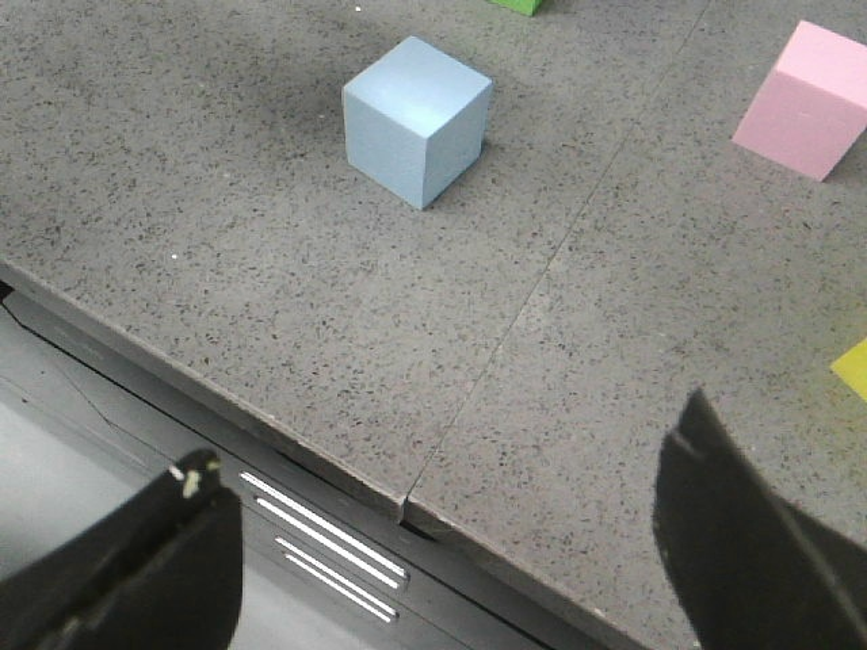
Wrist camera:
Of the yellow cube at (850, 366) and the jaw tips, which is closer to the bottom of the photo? the jaw tips
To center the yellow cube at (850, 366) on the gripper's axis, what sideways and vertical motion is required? right: 8.5 in, then down: 3.2 in
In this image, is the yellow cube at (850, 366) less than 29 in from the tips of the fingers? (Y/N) Y
